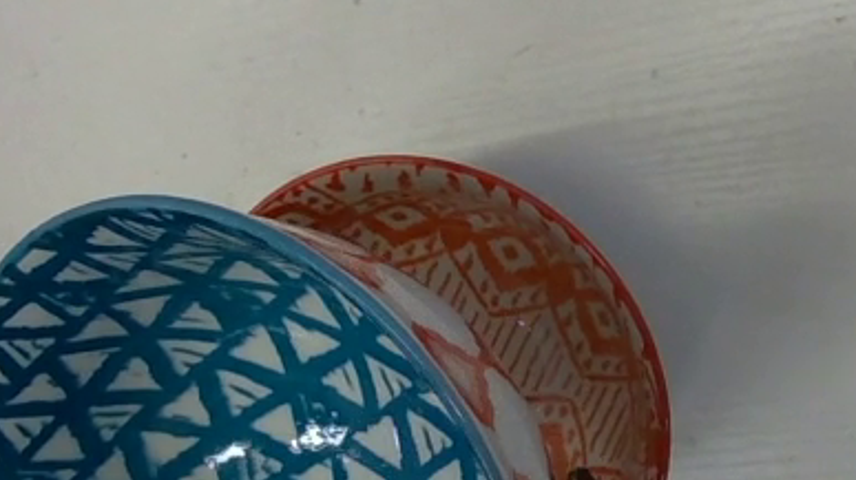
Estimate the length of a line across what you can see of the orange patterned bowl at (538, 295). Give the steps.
Actual size ~ 9.5 cm
Opposite edges: (349, 162), (668, 442)
Size in the image = sqrt((668 - 349)**2 + (442 - 162)**2) = 424 px
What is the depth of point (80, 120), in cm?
26.5
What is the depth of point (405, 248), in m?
0.179
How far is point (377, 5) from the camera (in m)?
0.230
